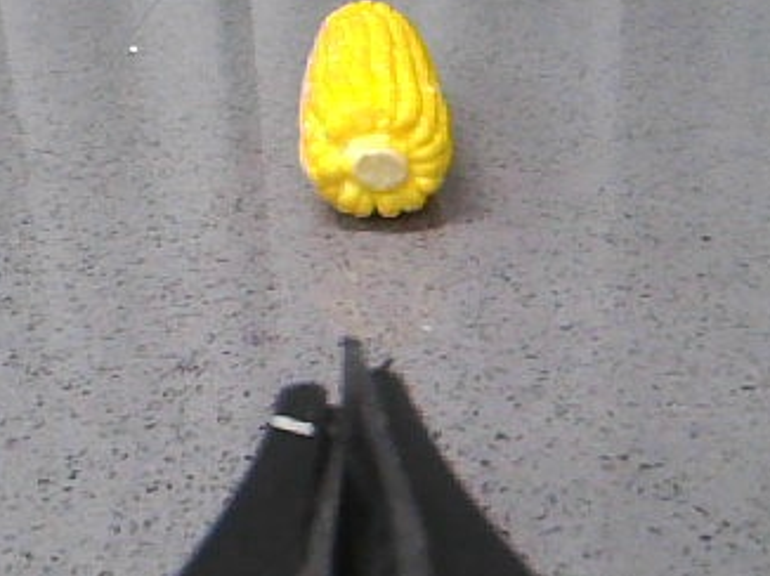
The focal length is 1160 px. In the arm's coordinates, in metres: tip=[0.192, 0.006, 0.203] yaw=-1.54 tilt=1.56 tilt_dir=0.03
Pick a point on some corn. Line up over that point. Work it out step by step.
Corn: pixel (379, 107)
Spot straight below the gripper: below the picture
Error right in the picture ≈ 0.007 m
Error up in the picture ≈ 0.252 m
Picture right, in the arm's axes = (cos(yaw), sin(yaw)) = (cos(-1.54), sin(-1.54)) = (0.031, -1.000)
Picture up, in the arm's axes = (-sin(yaw), cos(yaw)) = (1.000, 0.031)
Move = error right × picture right + error up × picture up = 0.007 × (0.031, -1.000) + 0.252 × (1.000, 0.031) = (0.252, 0.001) m
New position = tip + move = (0.192, 0.006) + (0.252, 0.001) = (0.444, 0.007) m
Distance to move = √(0.252² + 0.001²) = 0.252 m
Already lined up (within 0.02 m)? 0.252 ≥ 0.02, so no
